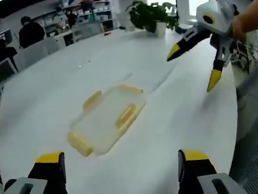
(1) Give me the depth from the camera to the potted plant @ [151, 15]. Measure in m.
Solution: about 0.648 m
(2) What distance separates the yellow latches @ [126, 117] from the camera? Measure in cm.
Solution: about 22.0 cm
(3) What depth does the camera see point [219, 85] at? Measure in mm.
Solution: about 304 mm
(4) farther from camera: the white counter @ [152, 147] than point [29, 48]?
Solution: no
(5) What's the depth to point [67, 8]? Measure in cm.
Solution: about 343.1 cm
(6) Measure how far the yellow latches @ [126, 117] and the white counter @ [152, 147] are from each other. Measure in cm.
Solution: about 7.4 cm
